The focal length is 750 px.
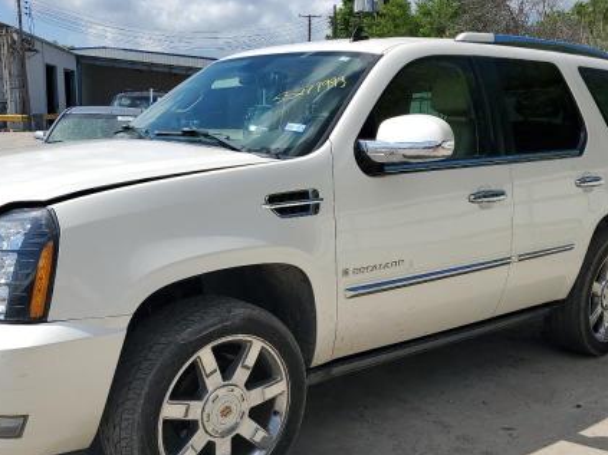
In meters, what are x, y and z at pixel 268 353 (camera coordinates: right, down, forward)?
(-0.15, 0.51, 3.00)

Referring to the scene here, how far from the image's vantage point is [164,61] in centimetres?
5520

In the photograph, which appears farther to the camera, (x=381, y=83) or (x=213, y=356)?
(x=381, y=83)

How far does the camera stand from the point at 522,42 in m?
4.42

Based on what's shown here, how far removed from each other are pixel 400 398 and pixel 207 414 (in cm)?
166

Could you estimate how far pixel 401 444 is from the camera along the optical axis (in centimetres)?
364

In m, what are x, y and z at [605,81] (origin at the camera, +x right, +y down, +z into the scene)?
(1.89, -0.91, 4.86)

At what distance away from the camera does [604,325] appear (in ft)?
16.2

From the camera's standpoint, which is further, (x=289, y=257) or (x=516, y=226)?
(x=516, y=226)

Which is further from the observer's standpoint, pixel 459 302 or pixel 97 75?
pixel 97 75

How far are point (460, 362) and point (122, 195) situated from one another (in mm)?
2938

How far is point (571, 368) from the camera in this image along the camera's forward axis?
4.78m

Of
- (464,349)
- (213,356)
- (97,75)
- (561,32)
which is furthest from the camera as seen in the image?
(97,75)

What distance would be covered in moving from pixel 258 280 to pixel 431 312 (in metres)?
0.96

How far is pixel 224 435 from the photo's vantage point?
9.57 feet

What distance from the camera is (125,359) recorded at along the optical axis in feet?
8.71

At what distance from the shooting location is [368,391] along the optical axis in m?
4.30

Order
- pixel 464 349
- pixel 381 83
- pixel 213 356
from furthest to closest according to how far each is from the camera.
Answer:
pixel 464 349
pixel 381 83
pixel 213 356

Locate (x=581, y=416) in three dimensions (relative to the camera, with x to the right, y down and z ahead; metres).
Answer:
(1.48, 1.02, 4.02)

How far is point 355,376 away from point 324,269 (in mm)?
1611

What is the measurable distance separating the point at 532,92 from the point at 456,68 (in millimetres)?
626

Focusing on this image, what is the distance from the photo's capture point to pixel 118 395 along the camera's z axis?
262 centimetres

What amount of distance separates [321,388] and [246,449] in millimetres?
1311
